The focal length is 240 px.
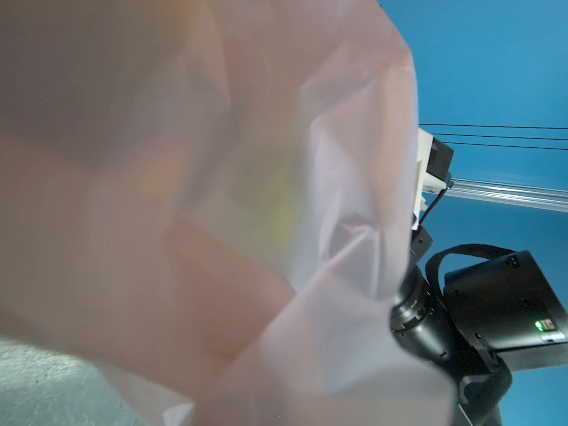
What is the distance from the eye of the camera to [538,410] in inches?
21.01

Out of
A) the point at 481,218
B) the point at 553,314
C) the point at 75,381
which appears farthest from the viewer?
the point at 481,218

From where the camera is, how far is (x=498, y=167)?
0.660 m

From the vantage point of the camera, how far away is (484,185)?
737mm

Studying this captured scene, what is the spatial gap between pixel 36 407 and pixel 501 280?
389 mm

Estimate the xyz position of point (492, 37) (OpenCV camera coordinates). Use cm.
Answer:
(37.9, -29.7, 40.6)

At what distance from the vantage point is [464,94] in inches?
20.36

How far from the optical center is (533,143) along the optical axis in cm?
55.5

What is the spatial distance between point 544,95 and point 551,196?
377 mm

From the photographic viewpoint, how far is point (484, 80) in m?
0.475

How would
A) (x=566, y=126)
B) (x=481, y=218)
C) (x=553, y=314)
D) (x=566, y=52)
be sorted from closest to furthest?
(x=553, y=314) < (x=566, y=52) < (x=566, y=126) < (x=481, y=218)

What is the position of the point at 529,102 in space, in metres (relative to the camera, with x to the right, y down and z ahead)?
(0.525, -0.220, 0.477)

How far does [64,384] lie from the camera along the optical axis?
23.5cm

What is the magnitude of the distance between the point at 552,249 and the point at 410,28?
2.322 feet

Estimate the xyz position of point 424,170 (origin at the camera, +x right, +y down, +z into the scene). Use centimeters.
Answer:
(11.1, -3.2, 18.1)

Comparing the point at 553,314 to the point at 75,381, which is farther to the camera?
the point at 75,381

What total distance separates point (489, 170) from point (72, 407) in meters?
0.982

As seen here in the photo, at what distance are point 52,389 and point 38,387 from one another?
12 mm

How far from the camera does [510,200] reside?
0.717 m

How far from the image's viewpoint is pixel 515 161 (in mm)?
617

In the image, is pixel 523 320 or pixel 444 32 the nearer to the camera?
pixel 523 320

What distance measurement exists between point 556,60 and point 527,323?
0.527 meters

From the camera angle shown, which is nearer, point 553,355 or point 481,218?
point 553,355
